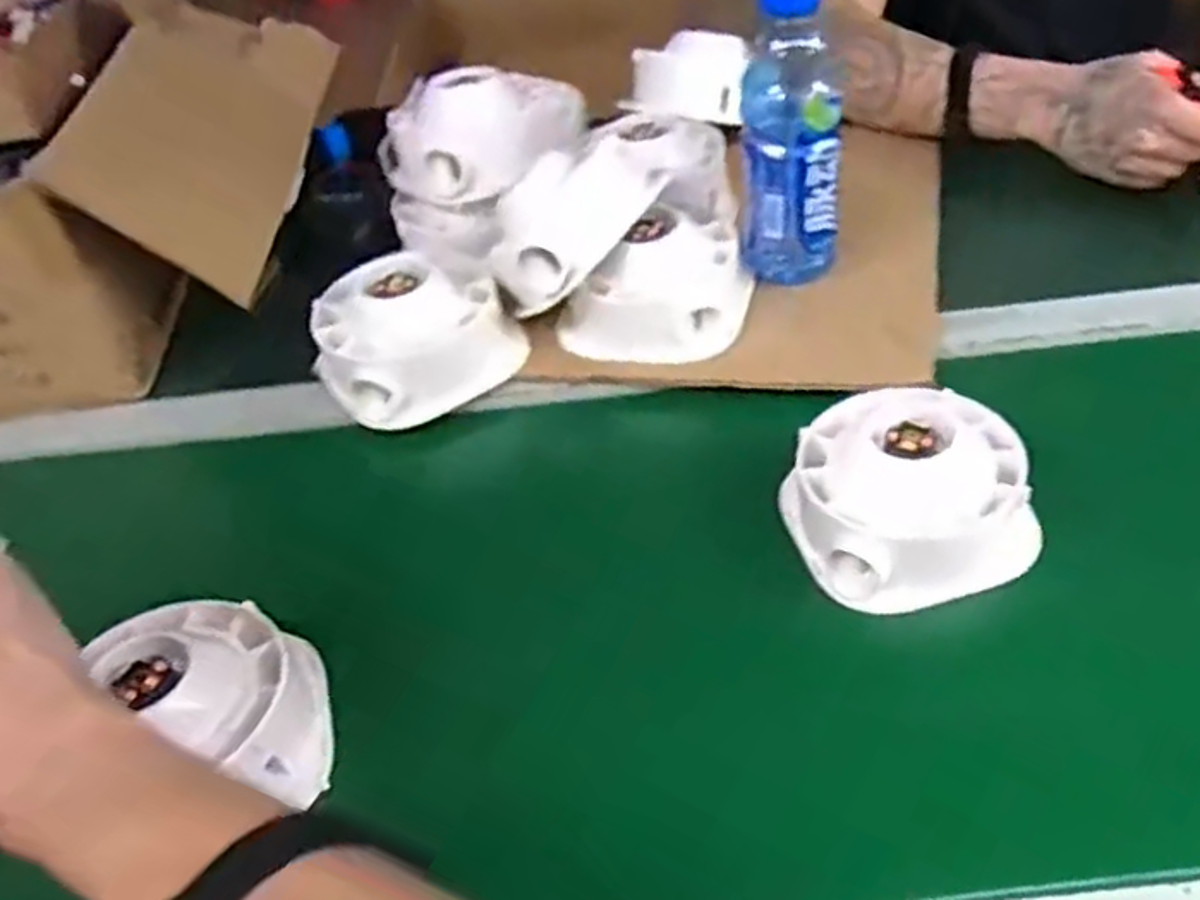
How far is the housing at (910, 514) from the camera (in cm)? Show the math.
Endpoints: (776, 501), (1031, 501)
Real size ≈ 14.7 cm
Apparent size = 1031 − 776 = 255 px
Focal length ≈ 1040 px
Distance = focal length × real size ÷ apparent size = 1040 × 14.7 ÷ 255 = 60.0 cm
